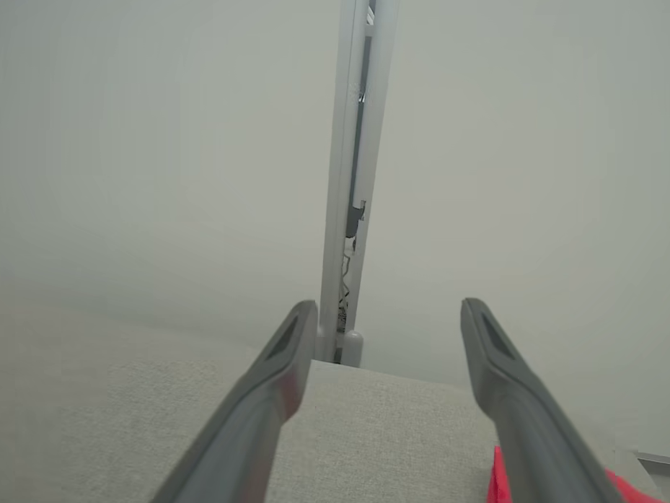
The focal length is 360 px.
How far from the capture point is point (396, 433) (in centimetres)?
33.3

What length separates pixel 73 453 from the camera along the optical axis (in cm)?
28.6

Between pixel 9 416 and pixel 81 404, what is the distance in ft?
0.164

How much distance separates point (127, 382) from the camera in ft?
1.194

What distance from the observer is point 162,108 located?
59.2 cm

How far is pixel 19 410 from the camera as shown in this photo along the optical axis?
0.318 m

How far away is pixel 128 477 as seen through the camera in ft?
0.893

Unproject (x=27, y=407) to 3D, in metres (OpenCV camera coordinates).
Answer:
(-0.258, 0.131, 0.323)

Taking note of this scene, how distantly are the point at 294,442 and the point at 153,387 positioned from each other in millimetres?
149

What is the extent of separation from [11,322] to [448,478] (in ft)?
1.683

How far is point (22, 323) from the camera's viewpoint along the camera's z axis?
451mm

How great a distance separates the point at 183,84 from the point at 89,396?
0.451m

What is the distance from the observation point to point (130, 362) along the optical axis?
1.295ft

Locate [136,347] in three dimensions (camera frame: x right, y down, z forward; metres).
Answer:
(-0.219, 0.107, 0.424)

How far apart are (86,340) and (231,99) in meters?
0.379

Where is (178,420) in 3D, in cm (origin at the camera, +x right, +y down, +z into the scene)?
(-13.4, 14.6, 32.6)

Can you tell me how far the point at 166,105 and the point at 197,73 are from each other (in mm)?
74

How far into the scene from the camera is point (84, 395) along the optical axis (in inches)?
13.45
